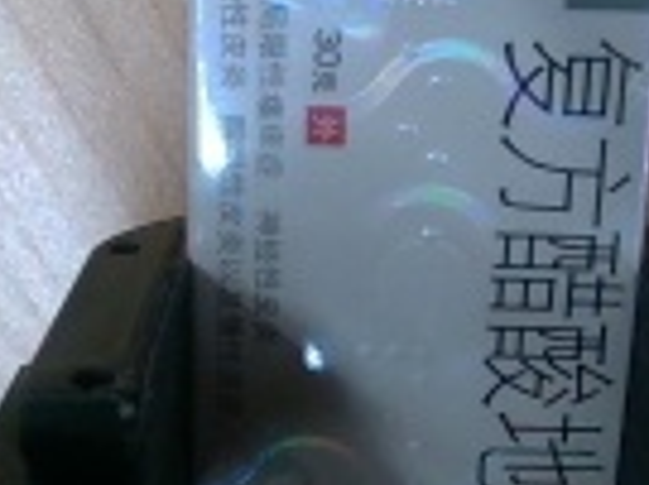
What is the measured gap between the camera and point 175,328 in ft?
0.276

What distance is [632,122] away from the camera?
0.274 feet

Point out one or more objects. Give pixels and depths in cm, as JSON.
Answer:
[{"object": "carton", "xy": [430, 45], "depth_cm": 8.3}]

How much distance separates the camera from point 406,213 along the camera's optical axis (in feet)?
0.281

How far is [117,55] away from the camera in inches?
4.51

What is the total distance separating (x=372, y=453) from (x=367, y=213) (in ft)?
0.068

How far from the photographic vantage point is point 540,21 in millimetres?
82

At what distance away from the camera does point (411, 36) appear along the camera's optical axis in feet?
0.271

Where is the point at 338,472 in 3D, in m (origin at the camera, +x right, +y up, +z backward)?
(0.001, -0.020, -0.090)

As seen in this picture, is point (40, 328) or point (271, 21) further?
point (40, 328)

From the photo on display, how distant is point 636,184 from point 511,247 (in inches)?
0.44

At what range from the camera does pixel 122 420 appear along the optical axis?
0.071 m

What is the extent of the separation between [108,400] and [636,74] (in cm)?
4.7

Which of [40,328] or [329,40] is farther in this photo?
[40,328]

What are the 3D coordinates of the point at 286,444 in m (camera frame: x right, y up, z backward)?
(-0.003, -0.017, -0.090)

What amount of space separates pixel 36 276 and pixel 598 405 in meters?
0.065

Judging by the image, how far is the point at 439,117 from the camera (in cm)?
8.4
